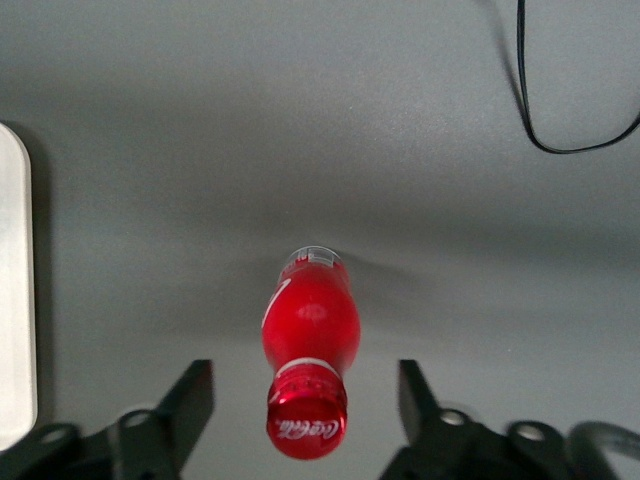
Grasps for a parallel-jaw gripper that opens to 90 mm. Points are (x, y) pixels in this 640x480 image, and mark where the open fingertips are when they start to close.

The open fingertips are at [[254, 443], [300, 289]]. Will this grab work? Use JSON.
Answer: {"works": true}

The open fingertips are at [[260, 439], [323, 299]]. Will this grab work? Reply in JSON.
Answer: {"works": true}

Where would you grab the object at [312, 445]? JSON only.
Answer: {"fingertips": [[246, 376], [370, 380]]}

